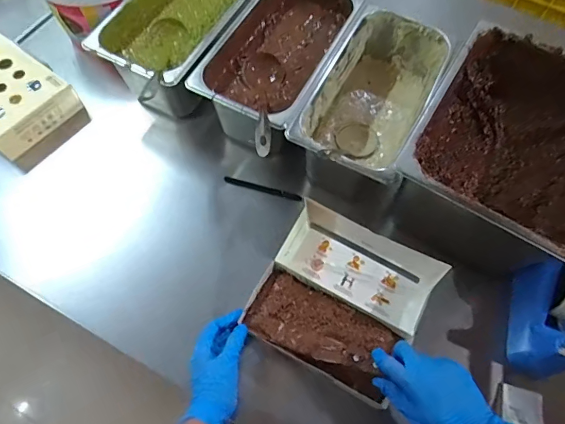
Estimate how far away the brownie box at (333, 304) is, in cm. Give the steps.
Opposite edges: (265, 270), (413, 339)
Actual size: about 22.8 cm
Apparent size = sqrt((413 - 265)^2 + (339 - 270)^2) = 163 px
Focal length: about 410 px
Depth = focal length * actual size / apparent size = 410 * 22.8 / 163 = 57.3 cm
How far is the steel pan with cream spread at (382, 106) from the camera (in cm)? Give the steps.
Opposite edges: (403, 15), (339, 165)
Actual size: about 27.9 cm
Apparent size = sqrt((403 - 339)^2 + (165 - 15)^2) = 163 px
Depth = focal length * actual size / apparent size = 410 * 27.9 / 163 = 70.2 cm
